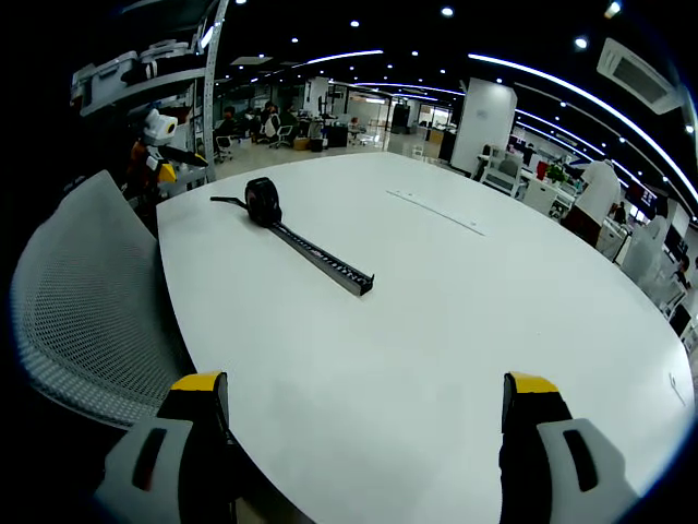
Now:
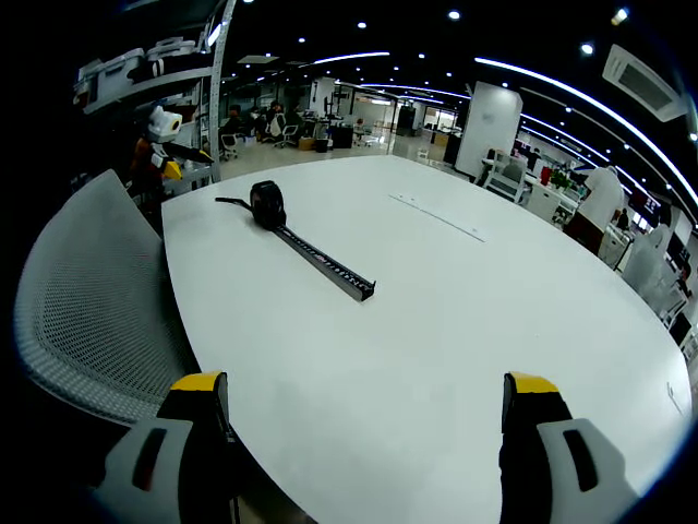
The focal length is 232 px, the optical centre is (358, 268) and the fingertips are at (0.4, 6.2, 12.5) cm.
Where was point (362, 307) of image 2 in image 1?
[361, 302]
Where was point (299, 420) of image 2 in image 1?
[299, 421]
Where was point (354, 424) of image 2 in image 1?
[356, 423]
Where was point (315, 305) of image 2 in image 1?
[313, 301]
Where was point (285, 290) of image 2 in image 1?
[282, 287]
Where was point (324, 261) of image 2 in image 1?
[321, 256]
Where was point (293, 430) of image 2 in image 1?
[294, 431]
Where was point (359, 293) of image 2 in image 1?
[357, 287]
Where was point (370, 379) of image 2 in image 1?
[371, 376]
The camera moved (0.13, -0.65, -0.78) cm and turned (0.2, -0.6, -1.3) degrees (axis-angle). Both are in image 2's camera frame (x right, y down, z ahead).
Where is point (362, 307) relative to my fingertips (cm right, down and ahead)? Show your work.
Match in image 1: (361, 302)
Lens distortion: small
Without the rotation = (361, 302) rotated by (-0.2, 0.6, 1.3) degrees = (363, 303)
Shift in y = 303 - 307 = -4 px, too small to triangulate
Estimated depth ≈ 31.0 cm
Right of the camera = (x - centre x) * depth / focal length = (362 - 358) * 31.0 / 232 = 0.5 cm
Down from the camera = (y - centre y) * depth / focal length = (307 - 268) * 31.0 / 232 = 5.2 cm
Offset = (right, down, depth) - fingertips = (0.5, 5.2, 31.0) - (0.4, 6.2, 12.5) = (0.1, -1.0, 18.5) cm
Between the fingers? no
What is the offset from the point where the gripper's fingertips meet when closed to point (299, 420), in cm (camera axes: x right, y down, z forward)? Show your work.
Match in image 1: (299, 421)
Lens distortion: too large to triangulate
Estimated depth ≈ 18.2 cm
Right of the camera ≈ -5.7 cm
Down from the camera ≈ 14.6 cm
Offset = (right, down, depth) - fingertips = (-5.7, 14.6, 18.2) - (0.4, 6.2, 12.5) = (-6.1, 8.4, 5.7) cm
Between the fingers? no
